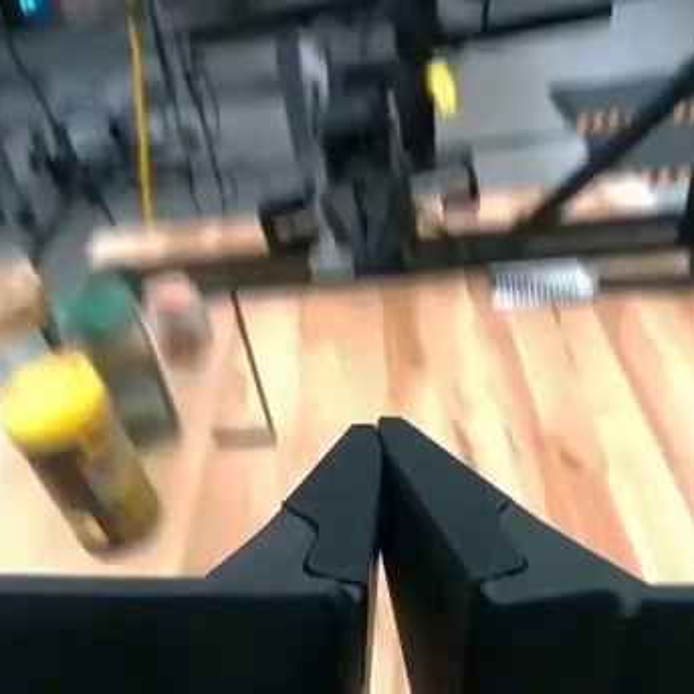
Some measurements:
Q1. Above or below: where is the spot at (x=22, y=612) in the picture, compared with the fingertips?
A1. below

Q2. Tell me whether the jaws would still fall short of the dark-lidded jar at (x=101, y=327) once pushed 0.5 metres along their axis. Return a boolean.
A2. false

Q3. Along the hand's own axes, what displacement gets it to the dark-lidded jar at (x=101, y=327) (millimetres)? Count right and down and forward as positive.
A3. -132, 61, 238

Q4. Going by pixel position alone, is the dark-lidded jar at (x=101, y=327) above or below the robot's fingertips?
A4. above

